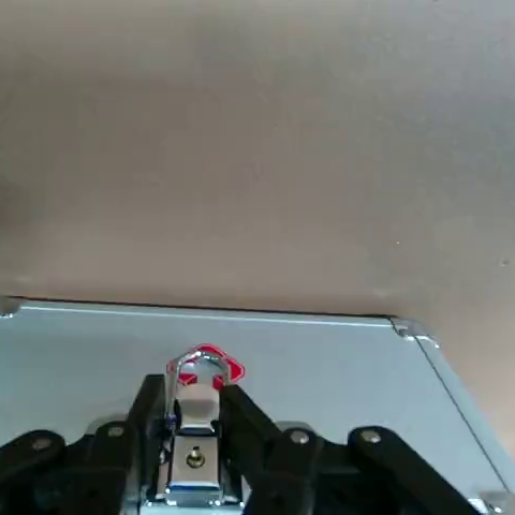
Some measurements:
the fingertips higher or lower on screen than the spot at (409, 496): Higher.
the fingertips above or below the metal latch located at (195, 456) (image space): Above.
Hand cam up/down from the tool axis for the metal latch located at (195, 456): Down.
